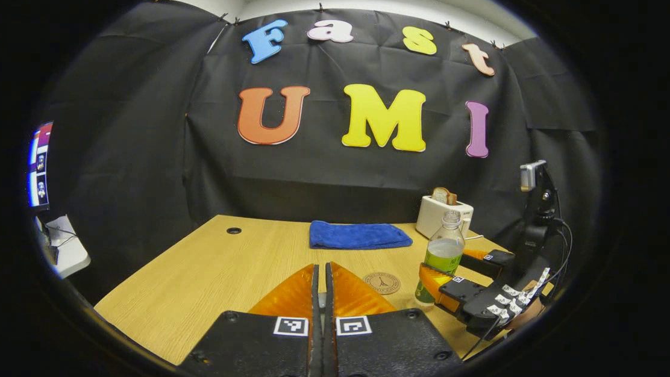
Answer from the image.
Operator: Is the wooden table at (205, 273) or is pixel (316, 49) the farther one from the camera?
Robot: Pixel (316, 49).
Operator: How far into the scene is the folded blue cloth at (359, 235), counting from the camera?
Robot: 0.61 m.
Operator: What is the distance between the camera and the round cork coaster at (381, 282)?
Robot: 0.38 m.
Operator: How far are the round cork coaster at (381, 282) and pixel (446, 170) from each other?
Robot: 0.59 m.
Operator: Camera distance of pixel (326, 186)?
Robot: 0.73 m.
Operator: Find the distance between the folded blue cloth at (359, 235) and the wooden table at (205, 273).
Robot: 0.47 m.
